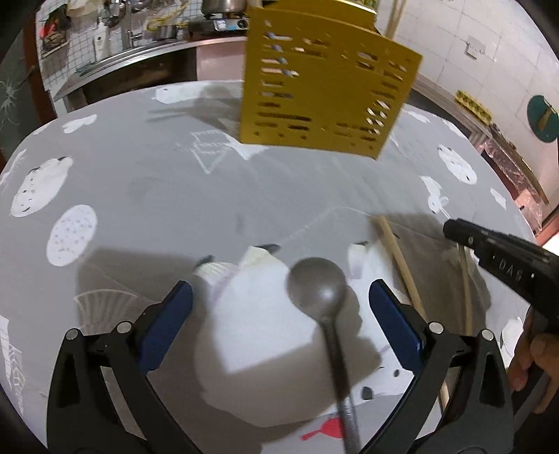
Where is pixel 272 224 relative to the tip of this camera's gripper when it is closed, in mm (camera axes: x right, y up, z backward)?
(-4, 34, -15)

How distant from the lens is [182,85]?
25.1 cm

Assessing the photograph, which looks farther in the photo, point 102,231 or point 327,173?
point 327,173

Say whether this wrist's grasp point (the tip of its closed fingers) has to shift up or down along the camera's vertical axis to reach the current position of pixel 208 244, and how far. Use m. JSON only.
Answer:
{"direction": "up", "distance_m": 0.021}

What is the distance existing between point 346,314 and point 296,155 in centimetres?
13.9

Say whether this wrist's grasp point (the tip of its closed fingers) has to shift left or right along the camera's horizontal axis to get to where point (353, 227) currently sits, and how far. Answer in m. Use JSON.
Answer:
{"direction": "right", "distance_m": 0.055}

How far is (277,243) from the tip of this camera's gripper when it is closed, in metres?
0.022

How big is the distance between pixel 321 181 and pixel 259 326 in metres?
0.123

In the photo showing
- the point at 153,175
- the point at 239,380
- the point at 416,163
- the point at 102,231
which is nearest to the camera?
the point at 239,380

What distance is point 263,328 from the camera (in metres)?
0.106

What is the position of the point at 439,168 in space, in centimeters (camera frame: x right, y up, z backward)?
(22.1, 7.4, -23.1)

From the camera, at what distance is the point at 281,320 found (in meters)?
0.110

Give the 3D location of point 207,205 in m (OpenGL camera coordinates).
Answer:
(-0.051, 0.012, -0.146)

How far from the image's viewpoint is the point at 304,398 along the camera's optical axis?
0.278ft

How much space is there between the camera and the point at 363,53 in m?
0.122

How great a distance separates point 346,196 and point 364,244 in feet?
0.149

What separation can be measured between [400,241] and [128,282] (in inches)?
7.70

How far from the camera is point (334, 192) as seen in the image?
171 mm

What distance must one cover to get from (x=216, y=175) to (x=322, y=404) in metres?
0.172

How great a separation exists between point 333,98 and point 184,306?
18.8 centimetres

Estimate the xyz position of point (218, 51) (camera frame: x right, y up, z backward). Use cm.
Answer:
(-27.1, 76.2, -71.0)

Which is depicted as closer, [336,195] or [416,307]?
[416,307]

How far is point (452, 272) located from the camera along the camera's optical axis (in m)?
0.141

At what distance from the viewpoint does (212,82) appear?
10.32 inches

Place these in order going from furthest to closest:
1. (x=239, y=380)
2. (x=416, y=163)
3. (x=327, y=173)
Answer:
(x=416, y=163), (x=327, y=173), (x=239, y=380)

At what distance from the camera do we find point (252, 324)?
0.349ft

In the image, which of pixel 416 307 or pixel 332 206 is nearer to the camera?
pixel 416 307
